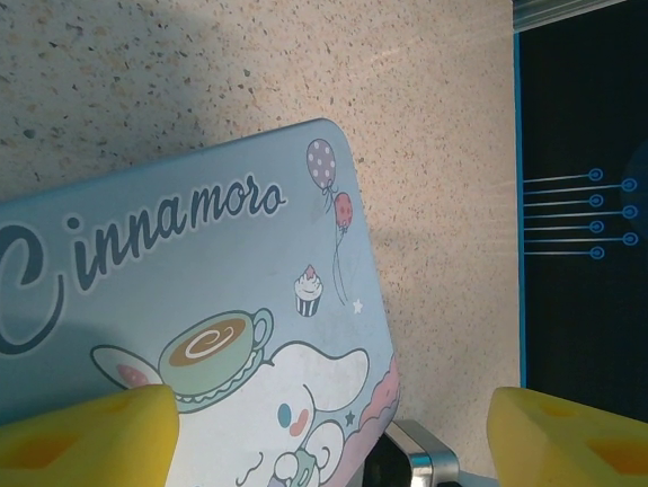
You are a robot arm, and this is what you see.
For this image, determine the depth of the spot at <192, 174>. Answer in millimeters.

Depth: 112 mm.

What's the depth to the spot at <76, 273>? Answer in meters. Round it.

Roughly 0.09 m.

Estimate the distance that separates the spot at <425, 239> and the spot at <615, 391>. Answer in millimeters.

Approximately 439 mm.

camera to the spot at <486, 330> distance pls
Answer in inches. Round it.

20 in.

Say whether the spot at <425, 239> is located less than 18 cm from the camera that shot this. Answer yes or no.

No

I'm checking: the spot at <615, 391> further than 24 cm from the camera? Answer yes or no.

Yes

